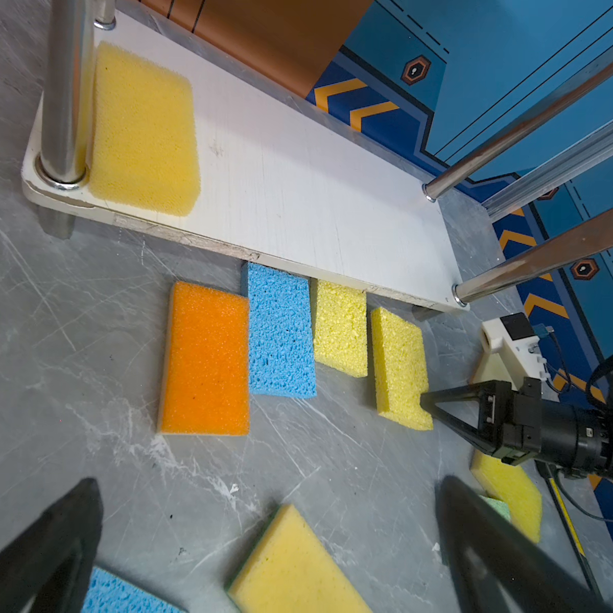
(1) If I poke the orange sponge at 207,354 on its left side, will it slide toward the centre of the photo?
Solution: yes
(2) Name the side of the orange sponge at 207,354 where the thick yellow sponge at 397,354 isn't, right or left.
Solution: left
